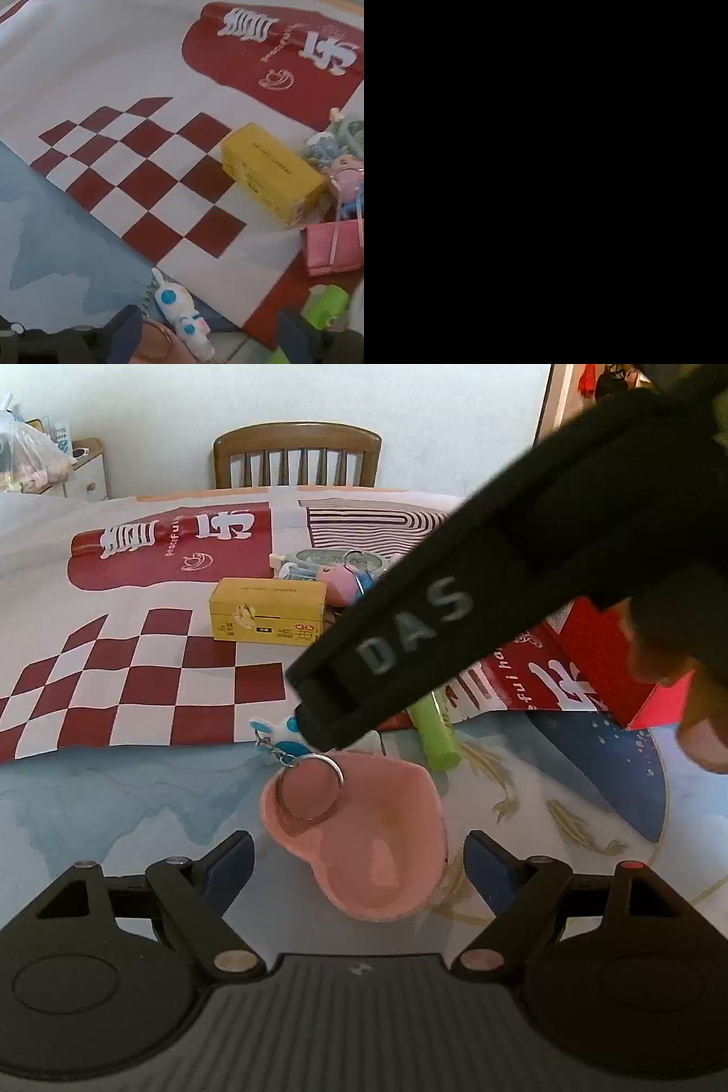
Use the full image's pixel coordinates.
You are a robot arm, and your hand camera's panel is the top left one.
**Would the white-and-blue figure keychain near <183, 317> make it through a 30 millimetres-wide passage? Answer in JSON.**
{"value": true}

